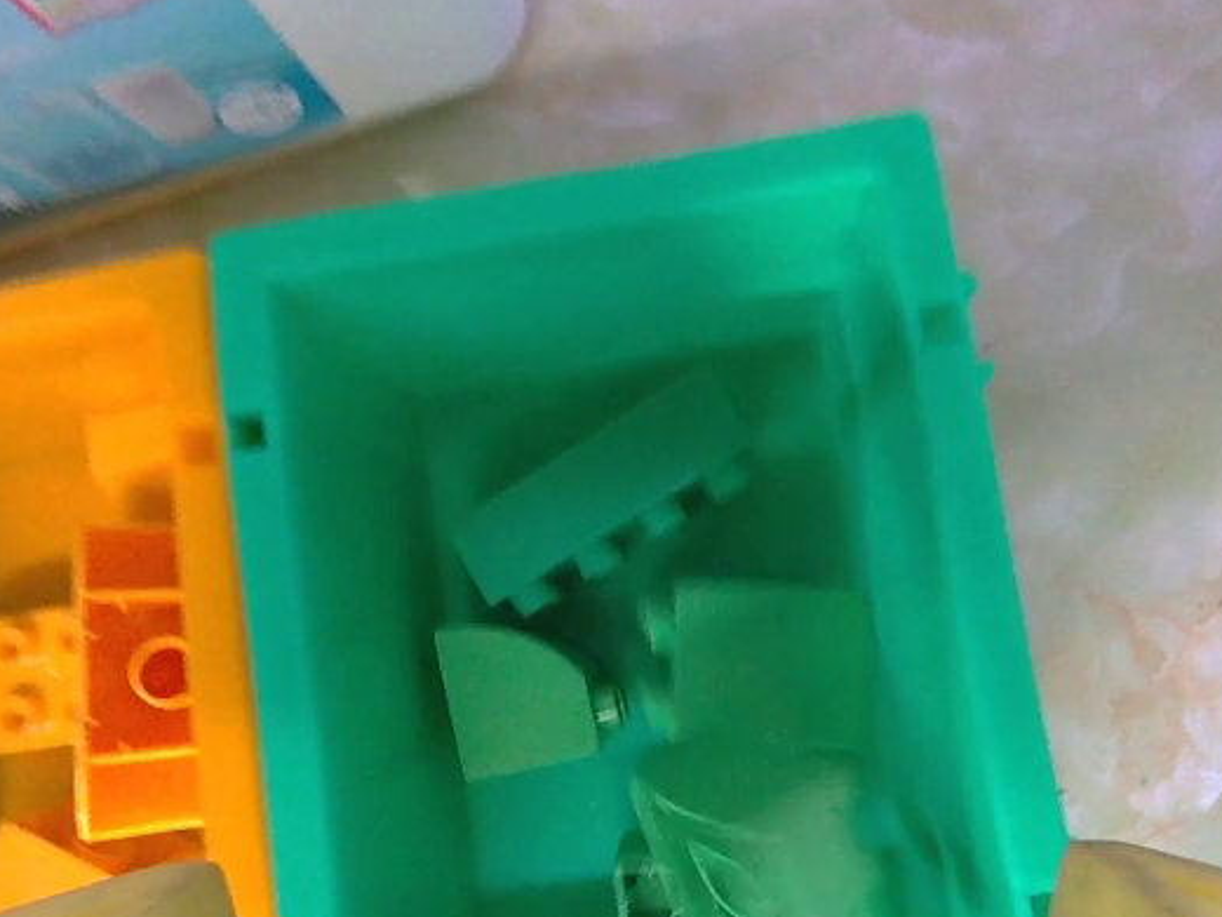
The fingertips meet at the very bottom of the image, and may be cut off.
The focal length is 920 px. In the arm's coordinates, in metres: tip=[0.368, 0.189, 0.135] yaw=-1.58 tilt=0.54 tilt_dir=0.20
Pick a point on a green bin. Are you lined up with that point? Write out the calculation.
Green bin: at (572, 210)
Where the gripper would land: (688, 788)
Gap right in the picture ≈ -0.014 m
Gap up in the picture ≈ 0.096 m
Picture right, in the arm's axes = (cos(yaw), sin(yaw)) = (cos(-1.58), sin(-1.58)) = (-0.009, -1.000)
Picture up, in the arm's axes = (-sin(yaw), cos(yaw)) = (1.000, -0.009)
Move = gap right × picture right + gap up × picture up = -0.014 × (-0.009, -1.000) + 0.096 × (1.000, -0.009) = (0.096, 0.013) m
Target = tip + move = (0.368, 0.189) + (0.096, 0.013) = (0.464, 0.202) m
Distance to move = √(0.096² + 0.013²) = 0.097 m
Lined up (within 0.02 m)? 0.097 ≥ 0.02, so no
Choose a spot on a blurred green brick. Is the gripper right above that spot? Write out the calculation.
Blurred green brick: at (807, 915)
Where the gripper would land: (688, 788)
Gap right in the picture ≈ 0.019 m
Gap up in the picture ≈ -0.019 m
Picture right, in the arm's axes = (cos(yaw), sin(yaw)) = (cos(-1.58), sin(-1.58)) = (-0.009, -1.000)
Picture up, in the arm's axes = (-sin(yaw), cos(yaw)) = (1.000, -0.009)
Move = gap right × picture right + gap up × picture up = 0.019 × (-0.009, -1.000) + (-0.019) × (1.000, -0.009) = (-0.019, -0.019) m
Target = tip + move = (0.368, 0.189) + (-0.019, -0.019) = (0.349, 0.170) m
Distance to move = √((-0.019)² + (-0.019)²) = 0.027 m
Lined up (within 0.02 m)? 0.027 ≥ 0.02, so no
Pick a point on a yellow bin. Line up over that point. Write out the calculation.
Yellow bin: at (8, 351)
Where the gripper would land: (688, 788)
Gap right in the picture ≈ -0.120 m
Gap up in the picture ≈ 0.080 m
Picture right, in the arm's axes = (cos(yaw), sin(yaw)) = (cos(-1.58), sin(-1.58)) = (-0.009, -1.000)
Picture up, in the arm's axes = (-sin(yaw), cos(yaw)) = (1.000, -0.009)
Move = gap right × picture right + gap up × picture up = -0.120 × (-0.009, -1.000) + 0.080 × (1.000, -0.009) = (0.081, 0.119) m
Target = tip + move = (0.368, 0.189) + (0.081, 0.119) = (0.449, 0.308) m
Distance to move = √(0.081² + 0.119²) = 0.144 m
Lined up before the move (within 0.02 m)? 0.144 ≥ 0.02, so no
